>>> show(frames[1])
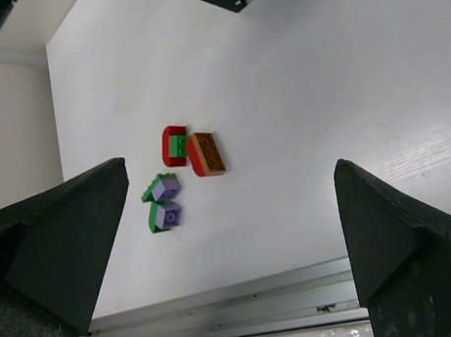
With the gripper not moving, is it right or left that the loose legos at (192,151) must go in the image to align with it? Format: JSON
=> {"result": "right"}
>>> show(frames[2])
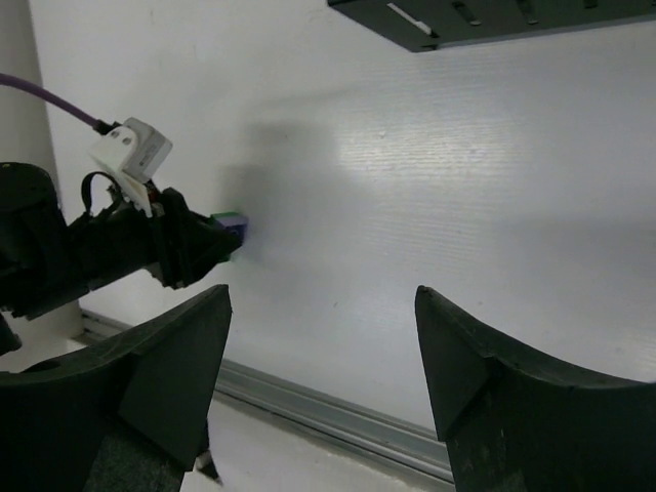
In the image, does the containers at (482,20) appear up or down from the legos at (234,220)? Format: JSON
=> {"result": "up"}
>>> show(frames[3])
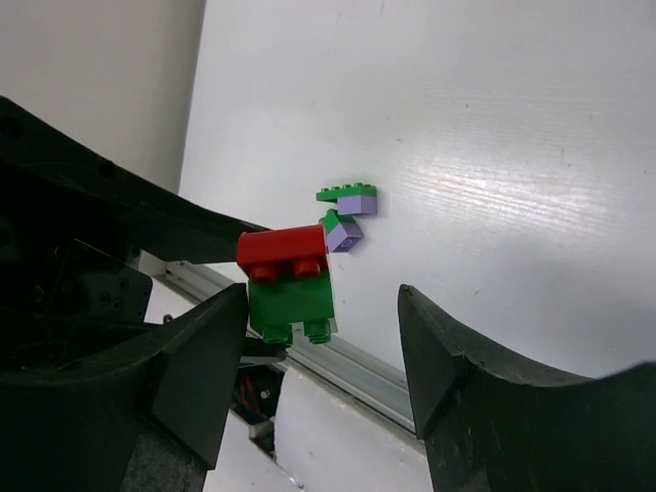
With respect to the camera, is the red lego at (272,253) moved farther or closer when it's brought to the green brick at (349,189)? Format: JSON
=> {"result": "farther"}
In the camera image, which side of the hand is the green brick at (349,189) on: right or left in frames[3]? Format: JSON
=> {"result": "right"}
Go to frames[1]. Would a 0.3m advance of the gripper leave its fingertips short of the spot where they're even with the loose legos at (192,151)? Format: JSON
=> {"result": false}
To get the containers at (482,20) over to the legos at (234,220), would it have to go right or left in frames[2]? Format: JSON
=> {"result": "left"}
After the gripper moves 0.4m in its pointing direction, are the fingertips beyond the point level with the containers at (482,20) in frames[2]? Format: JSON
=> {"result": true}
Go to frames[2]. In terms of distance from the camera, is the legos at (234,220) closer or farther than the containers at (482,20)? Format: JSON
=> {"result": "farther"}
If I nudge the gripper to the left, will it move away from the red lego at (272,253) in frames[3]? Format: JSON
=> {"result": false}
